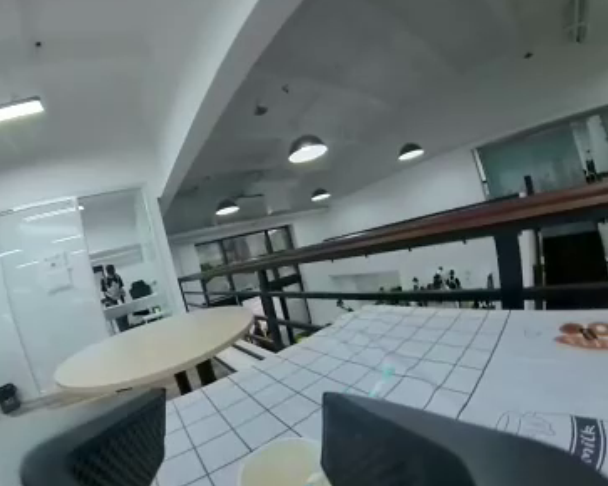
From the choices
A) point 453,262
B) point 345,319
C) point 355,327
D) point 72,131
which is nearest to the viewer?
point 355,327

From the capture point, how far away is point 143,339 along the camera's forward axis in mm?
990

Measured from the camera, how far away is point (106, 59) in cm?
187.2

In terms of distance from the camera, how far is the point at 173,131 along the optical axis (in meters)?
2.145

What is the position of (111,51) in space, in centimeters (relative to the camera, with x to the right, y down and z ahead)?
(-182.1, -209.3, 182.3)

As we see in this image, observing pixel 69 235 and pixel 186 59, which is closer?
pixel 186 59

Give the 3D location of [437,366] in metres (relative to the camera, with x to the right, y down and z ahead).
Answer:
(0.239, 0.202, 0.401)

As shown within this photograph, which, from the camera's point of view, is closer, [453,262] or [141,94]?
[141,94]

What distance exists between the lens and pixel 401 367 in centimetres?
42.4

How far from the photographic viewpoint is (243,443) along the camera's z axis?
0.286 meters

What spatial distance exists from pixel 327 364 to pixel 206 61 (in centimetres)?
181.2

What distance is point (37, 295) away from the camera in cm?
183.5

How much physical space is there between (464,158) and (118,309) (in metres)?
7.658

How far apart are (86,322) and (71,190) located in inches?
65.87

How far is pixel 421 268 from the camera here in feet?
20.717

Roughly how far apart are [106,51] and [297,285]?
22.846 ft

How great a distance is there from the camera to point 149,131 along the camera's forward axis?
293.6cm

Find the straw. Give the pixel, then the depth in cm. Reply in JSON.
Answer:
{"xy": [309, 485], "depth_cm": 14.5}
